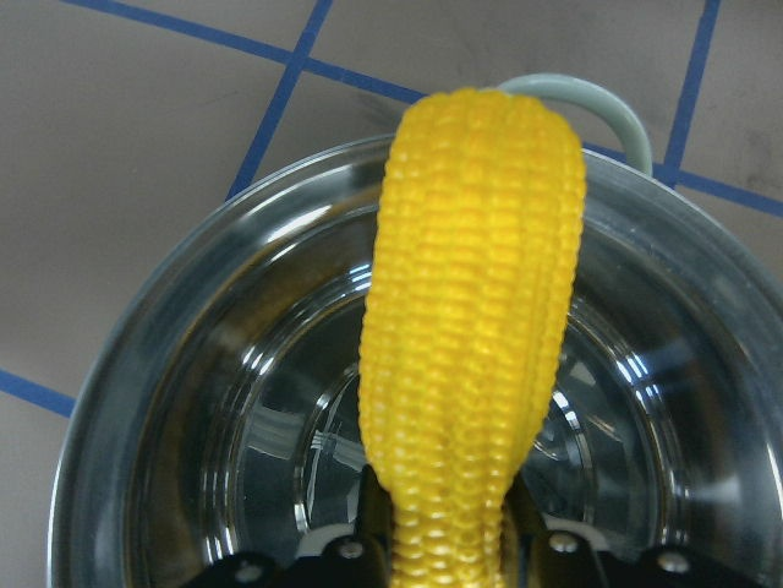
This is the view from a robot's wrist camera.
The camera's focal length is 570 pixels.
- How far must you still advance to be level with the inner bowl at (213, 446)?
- Close to 7cm.
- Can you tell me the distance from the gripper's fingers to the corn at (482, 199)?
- approx 9cm
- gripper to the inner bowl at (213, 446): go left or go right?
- Confirmed: left.
